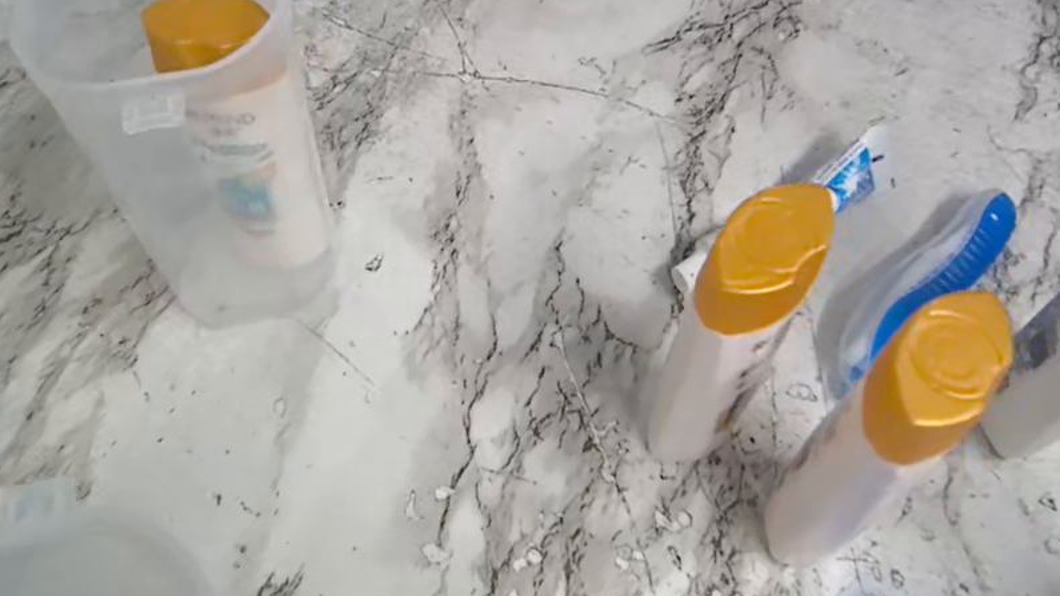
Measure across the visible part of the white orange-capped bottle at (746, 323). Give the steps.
Real size ~ 2.6 cm
Edge pixels: (690, 296), (779, 340)
Size in pixels = sqrt((779 - 690)**2 + (340 - 296)**2) = 99 px
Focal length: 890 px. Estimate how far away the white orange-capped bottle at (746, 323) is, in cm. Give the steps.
Depth = focal length * real size / size in pixels = 890 * 2.6 / 99 = 23.4 cm
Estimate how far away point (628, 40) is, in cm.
40.6
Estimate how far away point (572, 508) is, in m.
0.296
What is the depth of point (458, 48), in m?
0.405
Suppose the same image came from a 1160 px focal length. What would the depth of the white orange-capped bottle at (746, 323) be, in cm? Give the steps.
Depth = focal length * real size / size in pixels = 1160 * 2.6 / 99 = 30.5 cm
